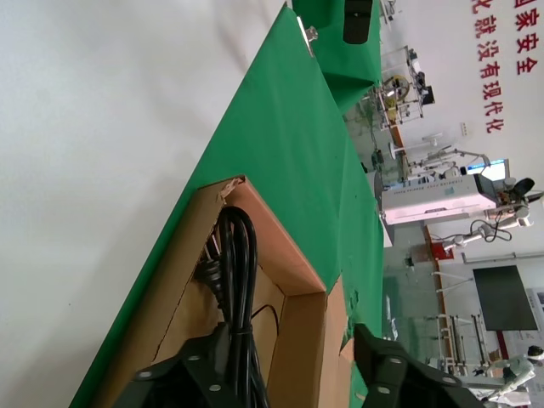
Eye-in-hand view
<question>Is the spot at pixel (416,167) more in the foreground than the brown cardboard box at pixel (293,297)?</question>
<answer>no</answer>
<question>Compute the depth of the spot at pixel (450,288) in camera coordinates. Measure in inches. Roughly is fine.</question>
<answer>about 246 in</answer>
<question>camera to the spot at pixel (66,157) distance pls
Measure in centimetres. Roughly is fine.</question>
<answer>about 18 cm</answer>
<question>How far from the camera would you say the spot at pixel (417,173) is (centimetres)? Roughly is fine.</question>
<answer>about 603 cm</answer>
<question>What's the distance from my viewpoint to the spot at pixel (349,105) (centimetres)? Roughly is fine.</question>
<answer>about 143 cm</answer>
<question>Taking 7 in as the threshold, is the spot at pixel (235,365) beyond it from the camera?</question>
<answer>yes</answer>
